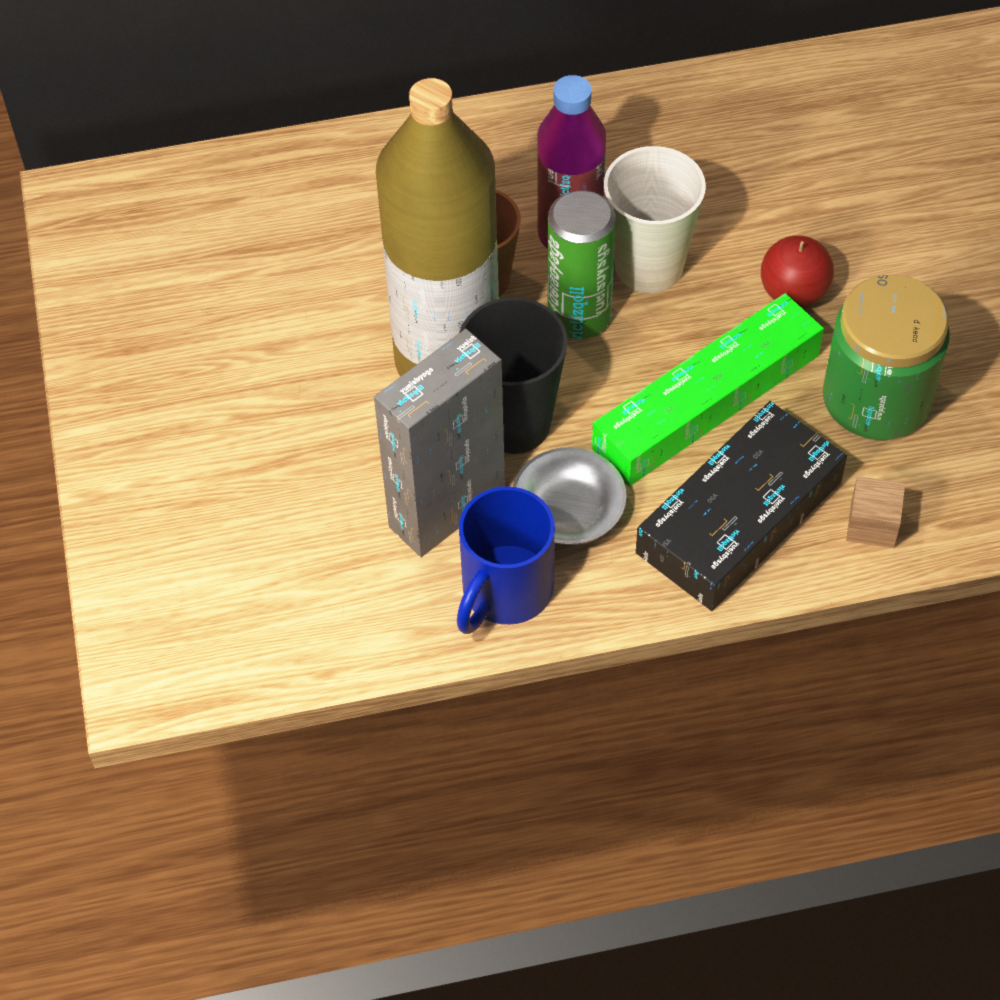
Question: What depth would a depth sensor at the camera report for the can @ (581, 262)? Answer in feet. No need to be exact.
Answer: 5 ft

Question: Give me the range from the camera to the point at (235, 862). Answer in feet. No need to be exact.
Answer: 8 ft

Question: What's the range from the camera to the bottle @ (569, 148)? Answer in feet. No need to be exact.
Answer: 6 ft

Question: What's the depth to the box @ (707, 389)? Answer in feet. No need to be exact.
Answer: 6 ft

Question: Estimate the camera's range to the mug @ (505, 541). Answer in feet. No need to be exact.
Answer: 5 ft

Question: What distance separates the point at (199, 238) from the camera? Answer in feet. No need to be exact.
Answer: 6 ft

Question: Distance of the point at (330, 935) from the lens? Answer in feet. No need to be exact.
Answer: 8 ft

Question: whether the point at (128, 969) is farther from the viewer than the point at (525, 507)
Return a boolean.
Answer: True

